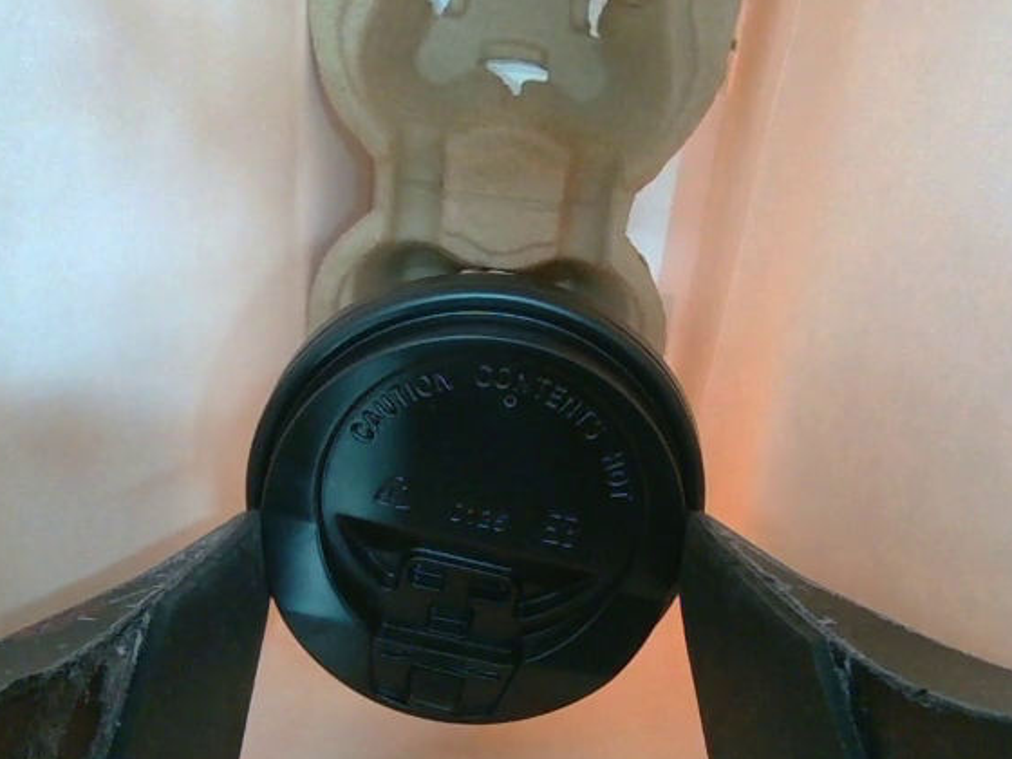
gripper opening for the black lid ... 7.9 cm
